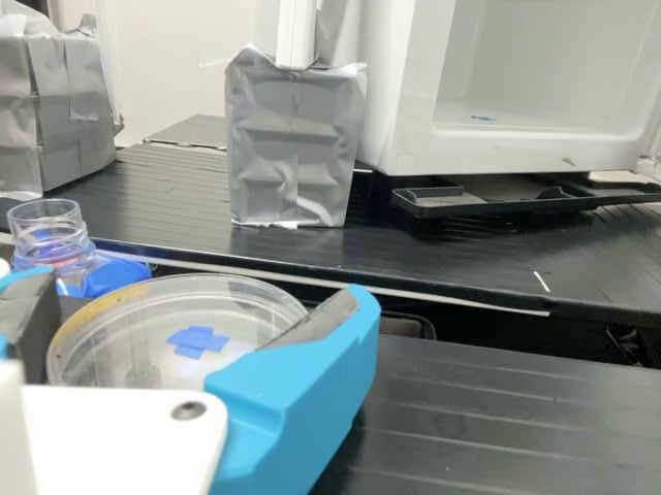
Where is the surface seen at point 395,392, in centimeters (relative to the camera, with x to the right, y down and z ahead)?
(2.4, 5.7, 17.6)

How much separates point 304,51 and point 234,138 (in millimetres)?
75

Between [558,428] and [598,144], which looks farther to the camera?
[598,144]

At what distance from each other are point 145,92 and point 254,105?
0.81 metres

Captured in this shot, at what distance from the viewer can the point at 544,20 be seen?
1.747 feet

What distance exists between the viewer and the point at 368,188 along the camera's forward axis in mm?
431

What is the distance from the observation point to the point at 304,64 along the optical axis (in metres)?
0.30

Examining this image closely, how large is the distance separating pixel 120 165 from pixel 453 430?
420 mm

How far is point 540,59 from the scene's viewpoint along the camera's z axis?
54.1cm

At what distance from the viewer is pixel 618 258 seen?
339 mm

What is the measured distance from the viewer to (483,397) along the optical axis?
0.18 meters

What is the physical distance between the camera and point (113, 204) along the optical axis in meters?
0.36

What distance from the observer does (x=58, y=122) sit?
370mm

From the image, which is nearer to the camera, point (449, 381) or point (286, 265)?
point (449, 381)

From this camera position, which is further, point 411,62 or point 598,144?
point 598,144

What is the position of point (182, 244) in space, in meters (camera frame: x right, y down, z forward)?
(-0.103, -0.001, 0.306)

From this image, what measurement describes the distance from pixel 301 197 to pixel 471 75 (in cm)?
41.9
